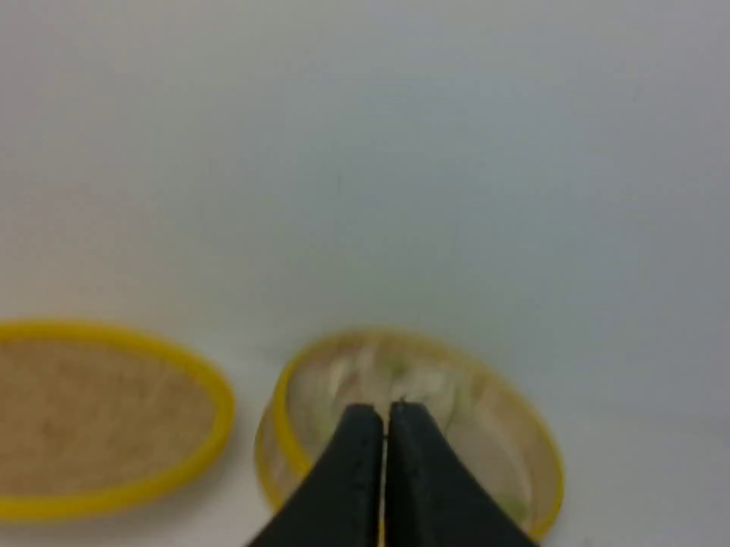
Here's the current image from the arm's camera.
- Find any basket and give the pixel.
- x=537, y=449
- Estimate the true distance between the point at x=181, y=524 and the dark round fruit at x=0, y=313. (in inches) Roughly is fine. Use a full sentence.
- I can't spot any dark round fruit.
